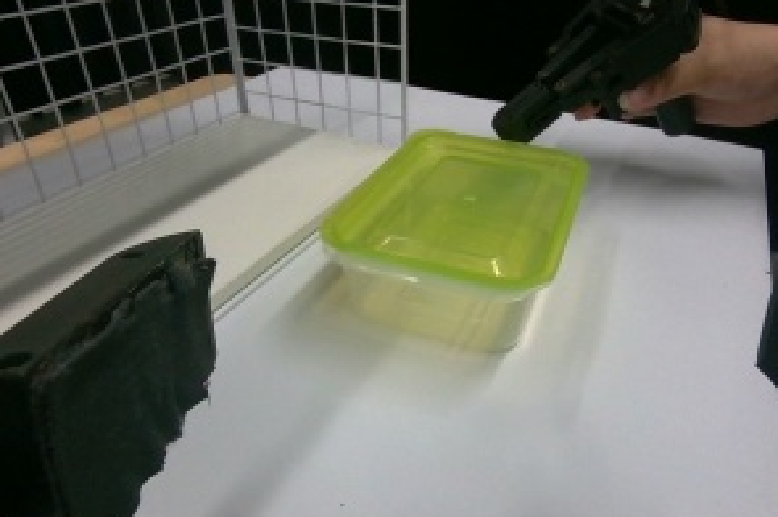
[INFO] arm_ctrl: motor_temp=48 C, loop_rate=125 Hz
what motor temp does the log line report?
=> The log line reports a motor temp of 48 C.
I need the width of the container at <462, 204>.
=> 11.5 cm.
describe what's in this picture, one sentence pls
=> A clear plastic container with a green lid sits on a white table next to a wire grid rack, with dark gripper parts at the left and a hand holding a black device at the upper right.
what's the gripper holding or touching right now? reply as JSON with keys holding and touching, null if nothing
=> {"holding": null, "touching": null}
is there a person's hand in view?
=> Yes, a hand is visible at the upper right.
